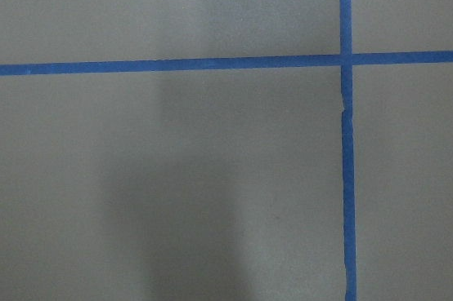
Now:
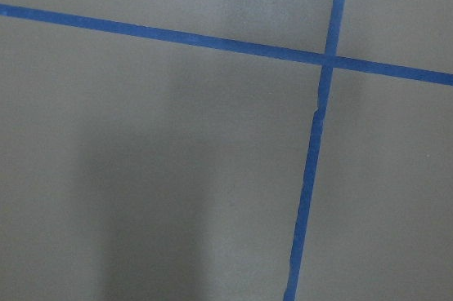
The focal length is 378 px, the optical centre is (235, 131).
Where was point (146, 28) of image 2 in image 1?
[163, 61]
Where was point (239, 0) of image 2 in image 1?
[248, 17]
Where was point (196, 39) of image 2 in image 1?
[213, 63]
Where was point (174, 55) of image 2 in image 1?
[195, 82]
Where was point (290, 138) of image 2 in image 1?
[322, 142]
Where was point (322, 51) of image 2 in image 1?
[338, 52]
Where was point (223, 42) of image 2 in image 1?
[240, 60]
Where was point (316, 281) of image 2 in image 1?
[375, 278]
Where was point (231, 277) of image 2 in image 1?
[289, 289]
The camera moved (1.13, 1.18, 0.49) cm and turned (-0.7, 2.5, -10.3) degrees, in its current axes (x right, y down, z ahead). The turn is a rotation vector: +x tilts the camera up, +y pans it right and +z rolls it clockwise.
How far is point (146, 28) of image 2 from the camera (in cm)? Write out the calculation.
Same point in image 1: (163, 61)
Lens distortion: small
With the camera's turn undone = (163, 61) rotated by (0.7, -2.5, 10.3) degrees = (160, 42)
Shift in x = 160 - 146 = 14 px
Pixels from centre = 160 - 235 = -75 px
Depth = (focal length * move right - pixels from centre * move ahead) / shift = (378 * 1.13 - (-75) * 0.49) / 14 = (427.14 - (-36.75)) / 14 = 463.89 / 14 = 33.1 cm
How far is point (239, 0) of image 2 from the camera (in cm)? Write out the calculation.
Same point in image 1: (248, 17)
Lens distortion: small
With the camera's turn undone = (248, 17) rotated by (0.7, -2.5, 10.3) degrees = (252, 15)
Shift in y = 15 - 0 = 15 px
Pixels from centre = 15 - 131 = -116 px
Depth = (focal length * move down - pixels from centre * move ahead) / shift = (378 * 1.18 - (-116) * 0.49) / 15 = (446.04 - (-56.84)) / 15 = 502.88 / 15 = 33.5 cm
